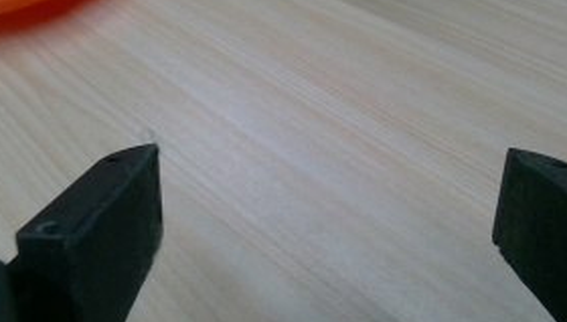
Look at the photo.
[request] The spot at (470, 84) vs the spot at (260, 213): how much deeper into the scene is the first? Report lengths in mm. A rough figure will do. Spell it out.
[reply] Thirty-nine millimetres.
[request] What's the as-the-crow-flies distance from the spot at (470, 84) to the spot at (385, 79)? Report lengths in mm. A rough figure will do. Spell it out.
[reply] Thirty-seven millimetres.
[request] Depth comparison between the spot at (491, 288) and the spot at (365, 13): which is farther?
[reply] The spot at (365, 13).
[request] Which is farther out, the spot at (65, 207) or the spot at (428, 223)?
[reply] The spot at (428, 223).
